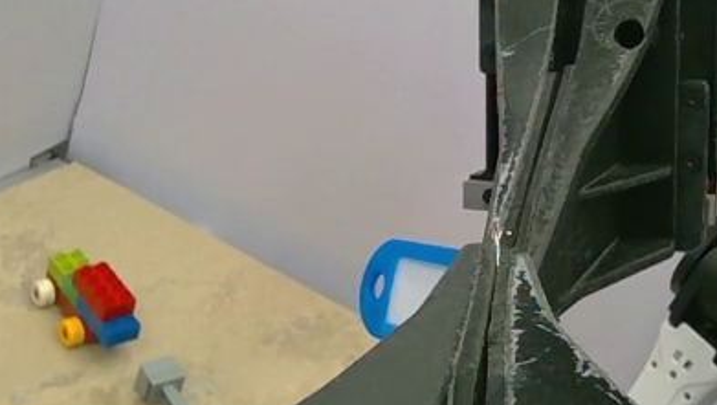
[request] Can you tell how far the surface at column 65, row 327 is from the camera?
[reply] about 86.3 cm
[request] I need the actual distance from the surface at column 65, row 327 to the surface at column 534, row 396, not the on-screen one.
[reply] about 84.2 cm
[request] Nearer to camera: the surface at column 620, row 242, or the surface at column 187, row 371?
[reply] the surface at column 620, row 242
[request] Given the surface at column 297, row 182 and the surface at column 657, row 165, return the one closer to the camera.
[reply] the surface at column 657, row 165
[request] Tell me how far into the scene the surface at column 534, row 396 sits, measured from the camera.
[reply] about 8.1 cm
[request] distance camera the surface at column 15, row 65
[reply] about 100.4 cm
